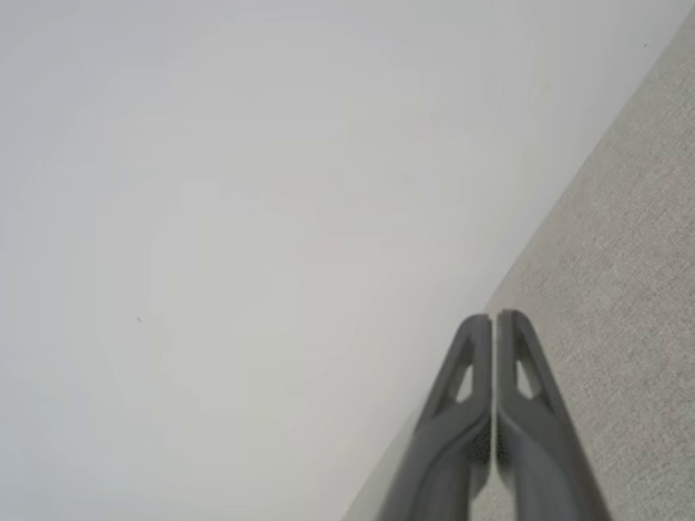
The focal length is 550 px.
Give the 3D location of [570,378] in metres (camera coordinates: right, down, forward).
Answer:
(0.119, 0.065, 0.280)

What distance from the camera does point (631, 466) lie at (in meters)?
0.214

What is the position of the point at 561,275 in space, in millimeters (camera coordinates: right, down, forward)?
(139, 11, 340)

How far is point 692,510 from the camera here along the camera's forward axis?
0.179 metres

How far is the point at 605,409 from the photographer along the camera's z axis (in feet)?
0.795

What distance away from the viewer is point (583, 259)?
0.318 metres

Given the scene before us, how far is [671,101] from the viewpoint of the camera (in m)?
0.288

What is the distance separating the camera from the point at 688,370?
0.653 ft

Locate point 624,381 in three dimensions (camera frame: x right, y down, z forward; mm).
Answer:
(127, 58, 236)

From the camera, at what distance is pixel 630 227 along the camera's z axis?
0.278 metres

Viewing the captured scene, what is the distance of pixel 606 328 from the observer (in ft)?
0.869

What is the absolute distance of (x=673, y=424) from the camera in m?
0.199
